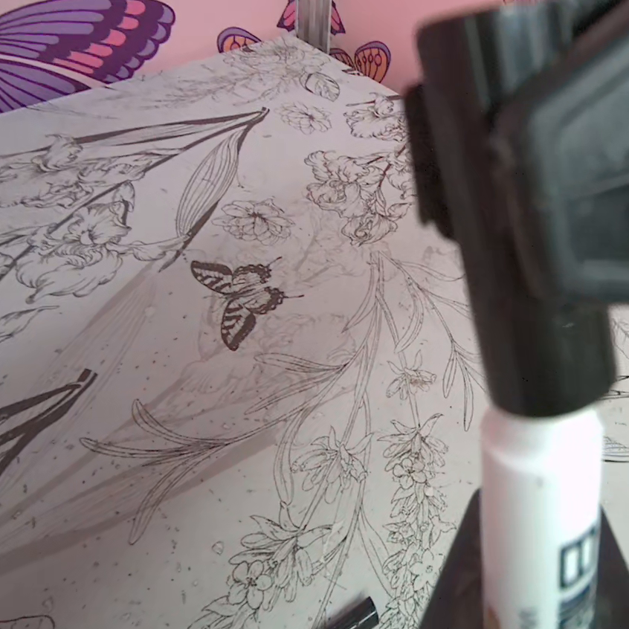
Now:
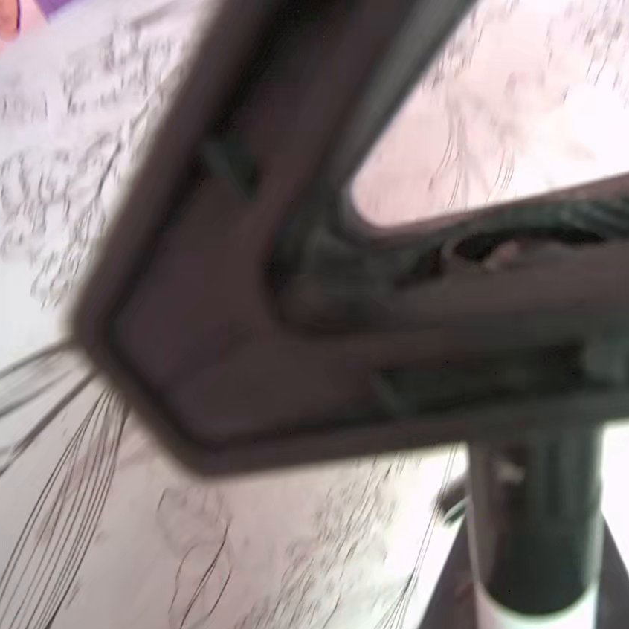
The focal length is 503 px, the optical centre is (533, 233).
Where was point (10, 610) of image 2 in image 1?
out of view
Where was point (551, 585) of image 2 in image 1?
moved
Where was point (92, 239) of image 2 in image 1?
out of view
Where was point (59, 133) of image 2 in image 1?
out of view
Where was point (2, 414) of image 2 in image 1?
out of view
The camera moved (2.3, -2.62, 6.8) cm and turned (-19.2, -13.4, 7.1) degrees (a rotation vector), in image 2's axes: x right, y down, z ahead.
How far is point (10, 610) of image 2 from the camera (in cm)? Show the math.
Same point in image 1: out of view, so can't triangulate
Estimated depth ≈ 23.9 cm
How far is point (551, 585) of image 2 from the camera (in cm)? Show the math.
Same point in image 1: it moved, so can't triangulate
Estimated depth ≈ 6.3 cm
